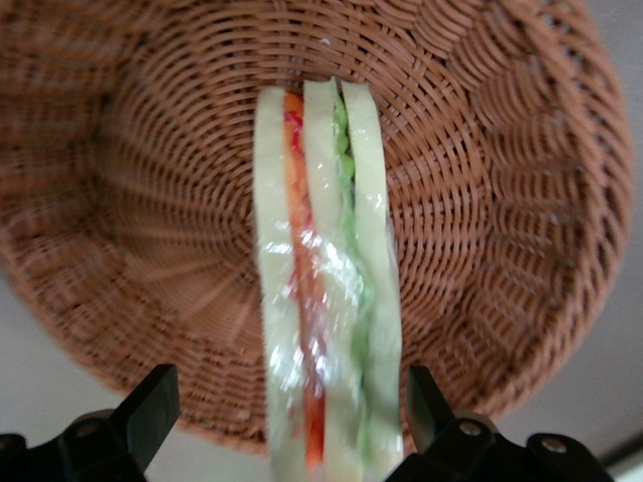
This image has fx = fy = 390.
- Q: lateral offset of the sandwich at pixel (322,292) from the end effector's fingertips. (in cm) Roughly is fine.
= 1 right
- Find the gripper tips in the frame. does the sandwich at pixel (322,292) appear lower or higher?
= higher
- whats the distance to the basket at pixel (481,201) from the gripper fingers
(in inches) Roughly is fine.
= 5
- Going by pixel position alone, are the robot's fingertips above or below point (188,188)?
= below
